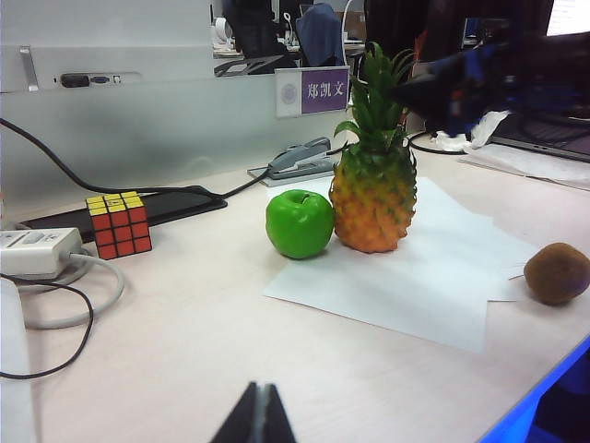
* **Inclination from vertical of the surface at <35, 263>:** 6°
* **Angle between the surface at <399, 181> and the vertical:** 15°
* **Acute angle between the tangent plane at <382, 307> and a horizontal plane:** 0°
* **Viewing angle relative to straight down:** 64°
